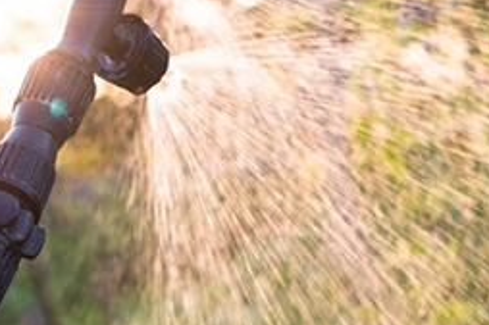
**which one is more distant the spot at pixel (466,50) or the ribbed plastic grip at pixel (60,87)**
spot at pixel (466,50)

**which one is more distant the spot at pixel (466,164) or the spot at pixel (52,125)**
spot at pixel (466,164)

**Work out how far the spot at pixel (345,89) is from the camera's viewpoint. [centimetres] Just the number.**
80.8

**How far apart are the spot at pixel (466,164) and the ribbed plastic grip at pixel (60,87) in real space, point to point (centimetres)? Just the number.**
24.8

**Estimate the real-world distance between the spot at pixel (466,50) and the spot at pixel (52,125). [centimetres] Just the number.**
24.3

